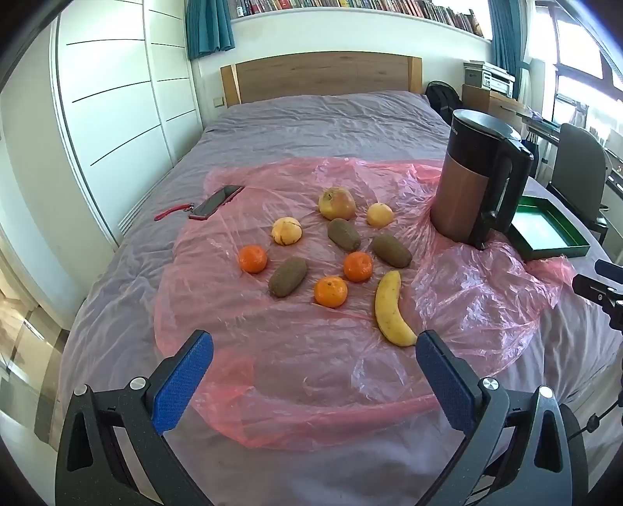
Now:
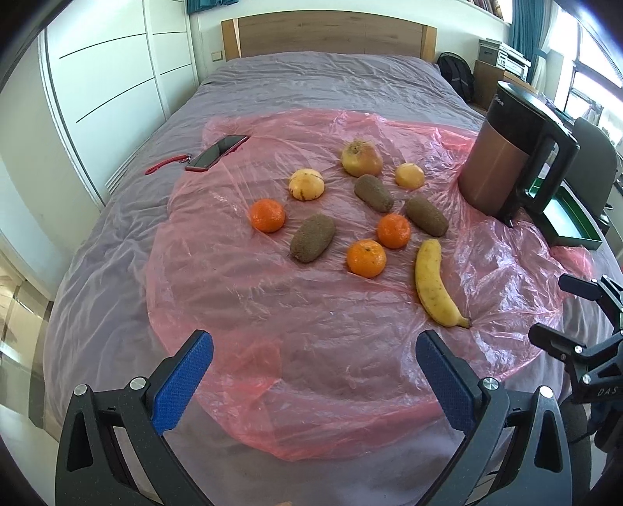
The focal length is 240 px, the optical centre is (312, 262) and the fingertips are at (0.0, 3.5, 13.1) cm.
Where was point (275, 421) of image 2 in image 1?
[242, 415]
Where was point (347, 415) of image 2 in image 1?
[299, 414]
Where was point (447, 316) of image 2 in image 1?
[400, 337]
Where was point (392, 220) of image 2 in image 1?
[354, 257]
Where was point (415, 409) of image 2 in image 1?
[360, 414]
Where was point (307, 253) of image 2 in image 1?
[281, 289]
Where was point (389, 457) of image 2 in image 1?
[338, 457]
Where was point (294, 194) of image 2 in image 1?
[276, 240]
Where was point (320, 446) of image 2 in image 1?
[273, 435]
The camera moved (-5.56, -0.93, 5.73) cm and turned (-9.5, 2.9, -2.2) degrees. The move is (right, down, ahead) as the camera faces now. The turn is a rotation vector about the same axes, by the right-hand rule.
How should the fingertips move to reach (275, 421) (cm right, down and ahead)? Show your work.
In image 1: (242, 415)
Lens distortion: too large to triangulate
Depth by eye: about 15.6 cm
Right of the camera: about -2.9 cm
Down from the camera: about 12.4 cm
From the fingertips = (right, down, depth) - fingertips = (-2.9, 12.4, 15.6) - (0.0, 3.5, 13.1) = (-2.9, 8.9, 2.5) cm
Is that point where the fingertips would close? no
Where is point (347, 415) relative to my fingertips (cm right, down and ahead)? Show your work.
In image 1: (299, 414)
Lens distortion: too large to triangulate
Depth by eye: about 15.9 cm
Right of the camera: about 2.7 cm
Down from the camera: about 12.0 cm
From the fingertips = (right, down, depth) - fingertips = (2.7, 12.0, 15.9) - (0.0, 3.5, 13.1) = (2.7, 8.5, 2.8) cm
Is that point where the fingertips would close? no
